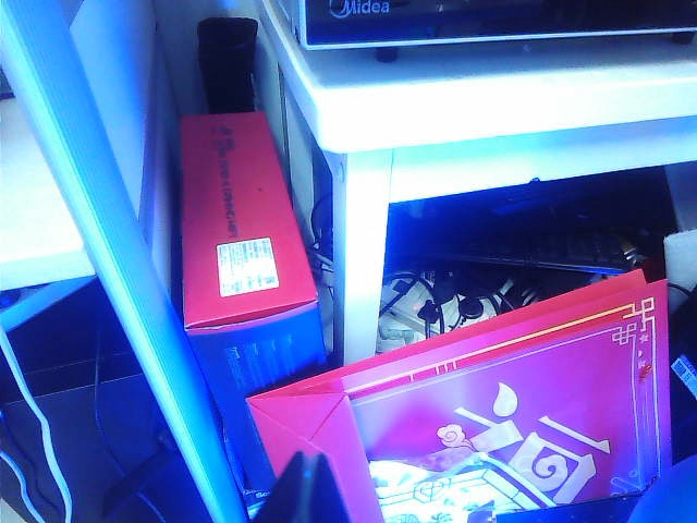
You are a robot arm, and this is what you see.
Depth comparison between the pink bag at <512, 414> and the point at <499, 65>: which is farther?
=> The pink bag at <512, 414>.
Less than 1.1 m between the lens and the red box at <234, 223>? Reply YES or NO.
=> YES.
Tell me the distance from the camera to the point at <474, 233>. Give it in m.
=> Roughly 0.719 m.
What depth would a depth sensor at the camera report for the point at <611, 437>? Give it in m.
=> Roughly 0.541 m.
Would the point at <48, 138> be more than 0.6 m from the camera in this shot? Reply YES or NO.
=> NO.
If I'm looking through this camera, how far away is the point at <503, 486>? Give it in m.
=> Roughly 0.536 m.
How far is the point at <543, 469> from where the picture was taken? Give it in m.
=> Roughly 0.539 m.
Tell me how far into the scene the point at <255, 213> sits, measured from the camera. Give it in m.
=> Roughly 0.503 m.
